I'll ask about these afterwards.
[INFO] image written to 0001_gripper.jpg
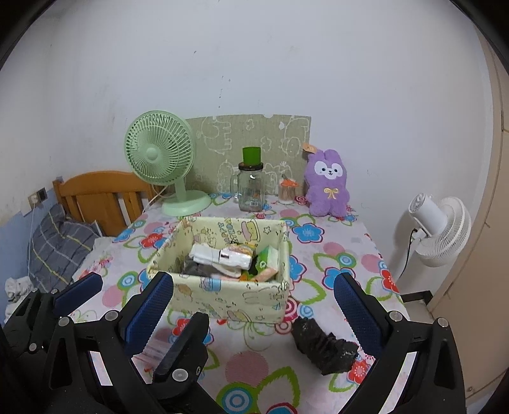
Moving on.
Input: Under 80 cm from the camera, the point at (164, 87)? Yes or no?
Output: Yes
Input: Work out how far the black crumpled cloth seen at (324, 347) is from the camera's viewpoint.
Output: Roughly 20.4 cm from the viewpoint.
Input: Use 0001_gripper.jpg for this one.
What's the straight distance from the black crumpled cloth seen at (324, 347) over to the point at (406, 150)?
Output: I'd say 73.4 cm.
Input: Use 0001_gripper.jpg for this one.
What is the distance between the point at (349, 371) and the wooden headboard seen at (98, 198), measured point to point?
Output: Straight line: 115.9 cm.
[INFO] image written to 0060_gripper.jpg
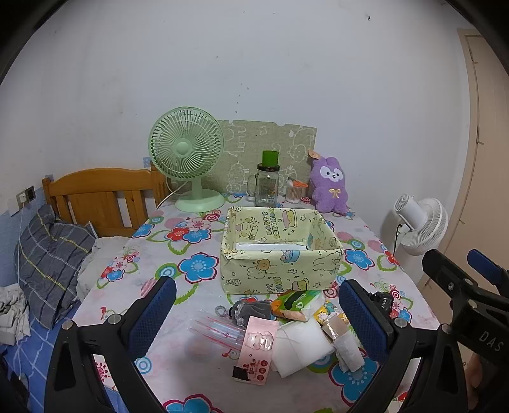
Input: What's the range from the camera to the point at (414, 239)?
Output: Roughly 64.0 cm.
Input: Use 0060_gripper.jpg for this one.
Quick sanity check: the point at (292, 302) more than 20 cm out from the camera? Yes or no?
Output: Yes
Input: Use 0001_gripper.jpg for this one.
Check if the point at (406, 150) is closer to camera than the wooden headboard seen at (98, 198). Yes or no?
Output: Yes
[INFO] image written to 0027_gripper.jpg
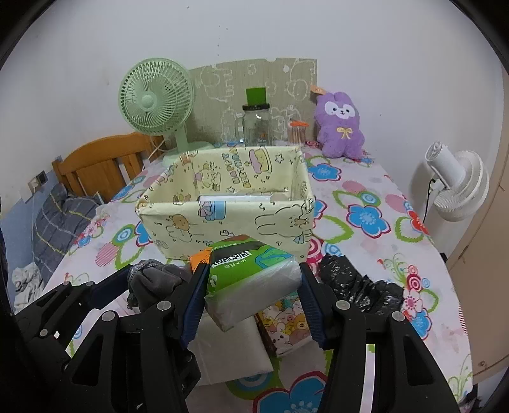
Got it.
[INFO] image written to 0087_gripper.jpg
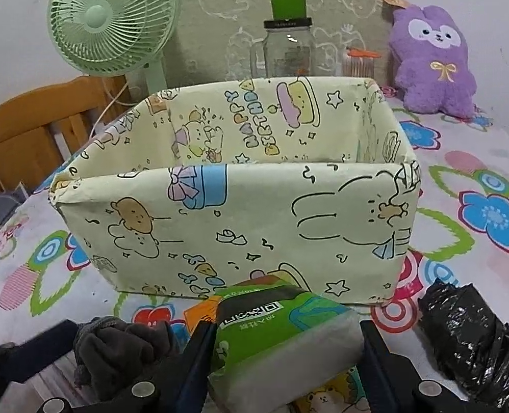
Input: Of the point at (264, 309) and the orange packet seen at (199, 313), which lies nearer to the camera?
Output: Looks like the point at (264, 309).
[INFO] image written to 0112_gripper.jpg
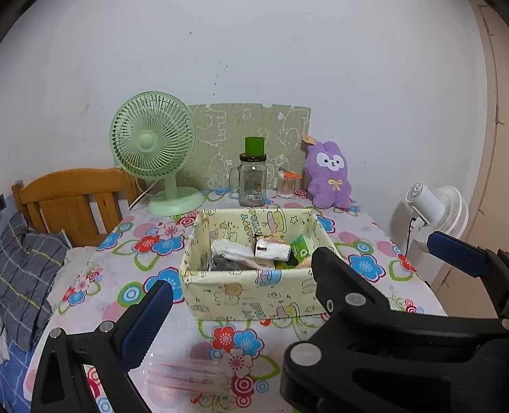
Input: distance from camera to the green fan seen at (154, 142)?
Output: Depth: 41.2 cm.
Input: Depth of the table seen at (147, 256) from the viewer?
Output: 38.1 cm from the camera.
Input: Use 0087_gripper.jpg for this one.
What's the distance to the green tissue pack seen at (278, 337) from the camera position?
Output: About 8.9 cm.
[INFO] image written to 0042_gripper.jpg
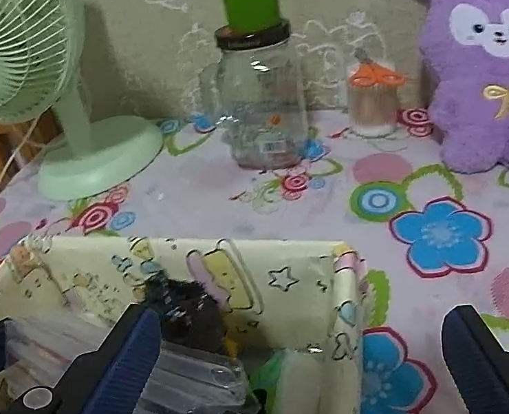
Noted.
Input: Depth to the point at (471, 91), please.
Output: About 34.2 cm.
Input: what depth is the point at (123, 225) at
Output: Roughly 39.9 cm.
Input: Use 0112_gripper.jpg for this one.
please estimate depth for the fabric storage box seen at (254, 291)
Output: Depth: 22.7 cm.
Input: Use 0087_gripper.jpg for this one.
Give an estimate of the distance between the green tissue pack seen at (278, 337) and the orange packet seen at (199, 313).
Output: roughly 6.0 cm
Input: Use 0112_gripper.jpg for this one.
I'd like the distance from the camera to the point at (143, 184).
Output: The depth is 67.1 cm.
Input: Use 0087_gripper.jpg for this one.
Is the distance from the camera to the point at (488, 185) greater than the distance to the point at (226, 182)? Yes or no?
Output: Yes
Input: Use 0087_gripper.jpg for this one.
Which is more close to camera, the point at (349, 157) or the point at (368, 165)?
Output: The point at (368, 165), it seems.
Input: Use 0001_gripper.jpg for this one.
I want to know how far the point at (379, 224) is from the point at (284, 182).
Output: I'd say 47.1 cm.
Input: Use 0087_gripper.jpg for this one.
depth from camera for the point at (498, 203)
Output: Roughly 23.4 cm from the viewpoint.
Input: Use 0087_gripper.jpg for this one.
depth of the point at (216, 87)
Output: The point at (216, 87) sits about 25.7 cm away.
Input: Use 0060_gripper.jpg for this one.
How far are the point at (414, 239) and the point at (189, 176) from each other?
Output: Just about 90.8 cm.
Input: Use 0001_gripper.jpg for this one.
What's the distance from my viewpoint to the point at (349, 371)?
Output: Close to 18.4 cm.
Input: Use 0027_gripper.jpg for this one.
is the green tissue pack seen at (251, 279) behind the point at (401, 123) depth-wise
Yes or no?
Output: No
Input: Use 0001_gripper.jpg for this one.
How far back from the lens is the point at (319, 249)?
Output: Depth: 42.5 cm.
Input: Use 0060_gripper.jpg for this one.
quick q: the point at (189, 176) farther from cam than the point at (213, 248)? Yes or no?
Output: Yes
